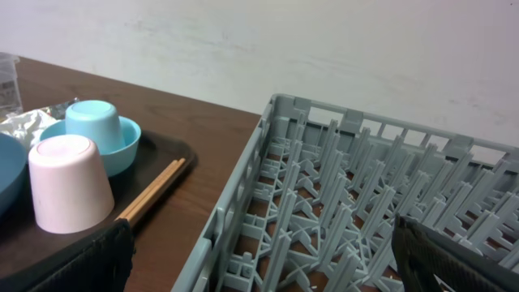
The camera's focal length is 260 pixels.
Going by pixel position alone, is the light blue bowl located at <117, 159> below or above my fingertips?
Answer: Above.
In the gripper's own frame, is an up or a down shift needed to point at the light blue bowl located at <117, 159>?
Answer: Down.
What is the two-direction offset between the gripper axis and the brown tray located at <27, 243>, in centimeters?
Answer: Left: 22.4 centimeters and down: 12.2 centimeters.
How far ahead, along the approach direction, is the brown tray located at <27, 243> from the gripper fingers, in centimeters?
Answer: Approx. 11.8 centimeters.
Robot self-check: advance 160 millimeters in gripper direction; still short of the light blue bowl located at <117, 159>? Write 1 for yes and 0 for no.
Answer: 1
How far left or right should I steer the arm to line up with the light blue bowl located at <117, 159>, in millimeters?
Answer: Left: 181 millimeters.
